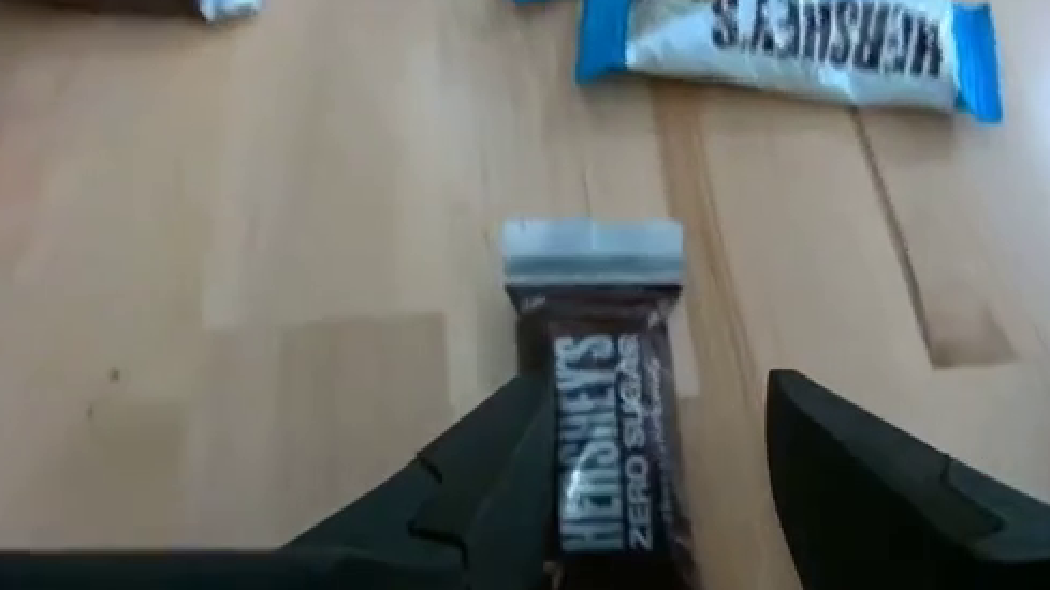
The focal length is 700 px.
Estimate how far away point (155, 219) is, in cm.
12.9
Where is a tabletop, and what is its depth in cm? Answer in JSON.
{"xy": [185, 230], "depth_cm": 12.9}
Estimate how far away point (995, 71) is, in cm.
14.9
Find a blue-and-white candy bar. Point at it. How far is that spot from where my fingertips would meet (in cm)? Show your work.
Where the fingertips would meet: pixel (679, 408), depth ≈ 10.9 cm
Blue-and-white candy bar: pixel (791, 35), depth ≈ 14.2 cm
Ahead = object depth - fingertip depth = 14.2 - 10.9 = 3.3 cm
Right of the fingertips ≈ 2.6 cm
Down from the fingertips ≈ -7.0 cm
Distance = √(ahead² + right² + down²) = √(3.3² + 2.6² + (-7.0)²) = 8.2 cm
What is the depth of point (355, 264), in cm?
12.8
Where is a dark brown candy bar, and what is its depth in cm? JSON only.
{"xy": [606, 470], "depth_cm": 10.7}
